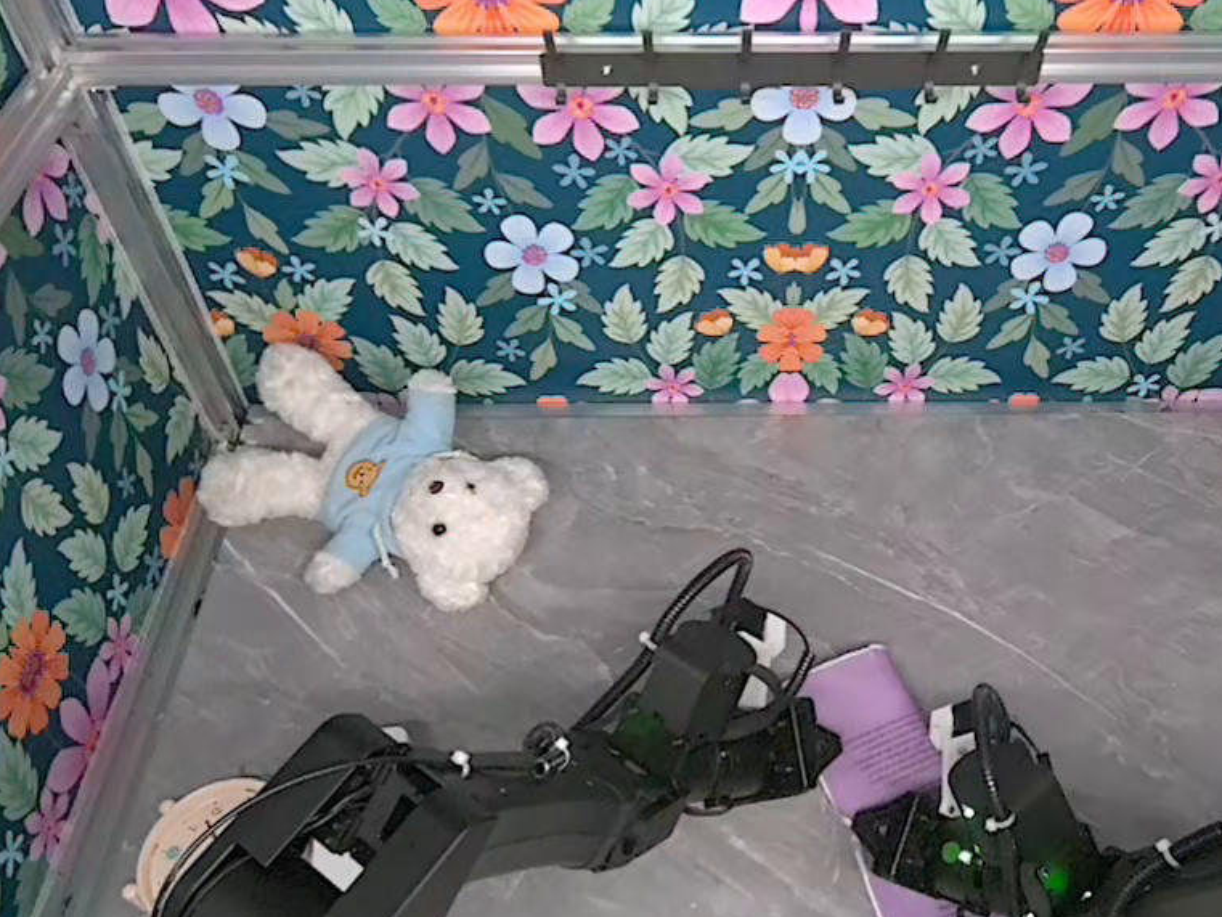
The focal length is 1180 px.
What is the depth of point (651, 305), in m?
1.17
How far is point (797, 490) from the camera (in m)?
1.17
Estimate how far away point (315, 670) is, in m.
1.04
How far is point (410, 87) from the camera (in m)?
0.98
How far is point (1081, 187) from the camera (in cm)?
106.5
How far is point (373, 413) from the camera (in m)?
1.11
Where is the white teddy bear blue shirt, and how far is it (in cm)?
(387, 482), 105.5 cm
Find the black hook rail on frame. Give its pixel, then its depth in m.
(649, 68), 0.932 m
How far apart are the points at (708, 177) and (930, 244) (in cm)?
22.1
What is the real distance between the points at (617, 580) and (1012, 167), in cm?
51.3
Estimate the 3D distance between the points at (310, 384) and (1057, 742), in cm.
74.7
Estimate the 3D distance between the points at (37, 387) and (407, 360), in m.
0.35
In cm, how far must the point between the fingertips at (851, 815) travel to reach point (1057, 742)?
18.7
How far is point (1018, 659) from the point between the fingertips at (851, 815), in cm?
21.7
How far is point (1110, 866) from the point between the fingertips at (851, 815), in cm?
24.6
